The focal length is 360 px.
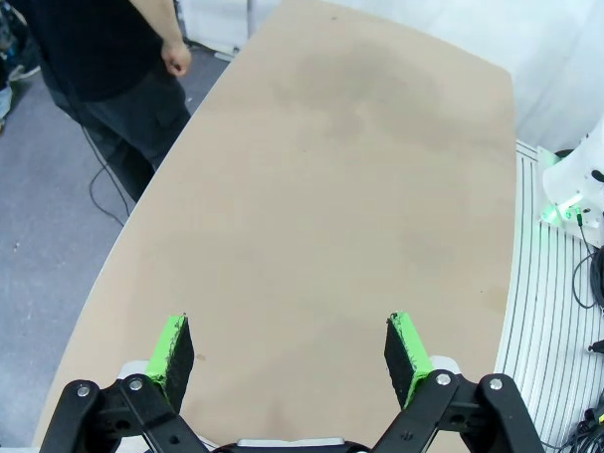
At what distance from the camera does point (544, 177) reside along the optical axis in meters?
0.71

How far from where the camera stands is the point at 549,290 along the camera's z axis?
64.8 cm

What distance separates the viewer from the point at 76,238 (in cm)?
123.1

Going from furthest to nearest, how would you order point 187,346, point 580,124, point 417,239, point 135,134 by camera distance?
point 580,124 → point 135,134 → point 417,239 → point 187,346

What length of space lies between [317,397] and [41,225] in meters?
1.39

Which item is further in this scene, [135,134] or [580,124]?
[580,124]

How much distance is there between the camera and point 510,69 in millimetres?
1057

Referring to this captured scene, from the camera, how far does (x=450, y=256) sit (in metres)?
0.52

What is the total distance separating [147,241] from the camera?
1.618ft

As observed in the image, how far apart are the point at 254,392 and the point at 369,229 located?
28.0 cm

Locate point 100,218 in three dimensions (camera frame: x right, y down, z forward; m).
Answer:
(-0.791, -0.035, 1.272)

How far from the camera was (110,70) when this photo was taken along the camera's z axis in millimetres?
645

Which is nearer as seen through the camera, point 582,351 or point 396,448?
point 396,448

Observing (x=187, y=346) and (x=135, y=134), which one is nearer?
(x=187, y=346)

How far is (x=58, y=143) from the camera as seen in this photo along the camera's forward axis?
1.39 meters

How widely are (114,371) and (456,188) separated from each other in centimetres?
59.5

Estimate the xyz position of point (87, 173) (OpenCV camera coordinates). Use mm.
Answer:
(-913, -229, 1339)

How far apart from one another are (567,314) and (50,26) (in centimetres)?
122.4

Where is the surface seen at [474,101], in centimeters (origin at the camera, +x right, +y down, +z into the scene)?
(35.8, -26.2, 66.2)

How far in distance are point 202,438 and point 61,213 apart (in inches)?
50.06

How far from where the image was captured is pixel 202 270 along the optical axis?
48.2 cm

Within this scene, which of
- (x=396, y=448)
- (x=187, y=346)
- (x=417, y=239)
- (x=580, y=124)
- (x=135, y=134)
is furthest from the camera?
(x=580, y=124)

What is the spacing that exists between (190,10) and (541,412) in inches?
78.01
